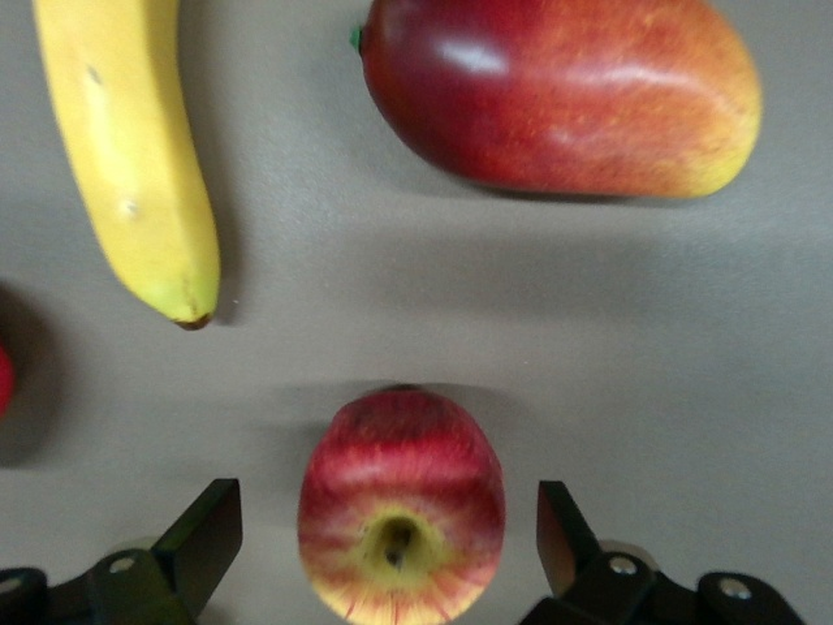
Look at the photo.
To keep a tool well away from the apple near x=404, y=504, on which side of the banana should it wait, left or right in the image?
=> Left.
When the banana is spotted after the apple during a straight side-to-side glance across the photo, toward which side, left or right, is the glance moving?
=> Left.
